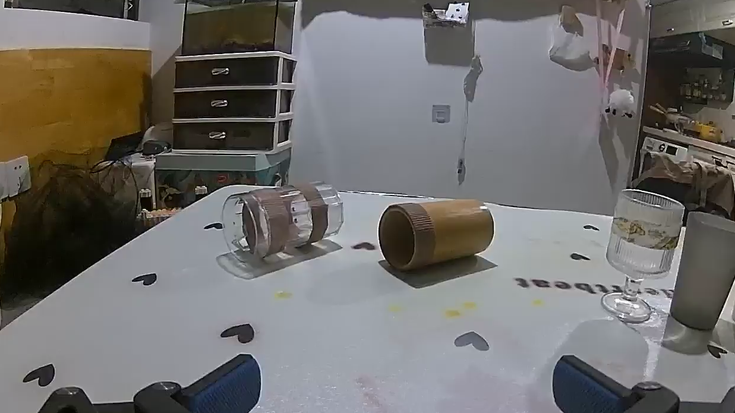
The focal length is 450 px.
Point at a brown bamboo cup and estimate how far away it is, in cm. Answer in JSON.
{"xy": [436, 235], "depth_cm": 46.7}
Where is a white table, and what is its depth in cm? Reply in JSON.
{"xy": [385, 391], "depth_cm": 29.3}
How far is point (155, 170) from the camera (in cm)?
110.0
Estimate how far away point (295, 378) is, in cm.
29.8
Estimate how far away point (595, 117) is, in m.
1.287
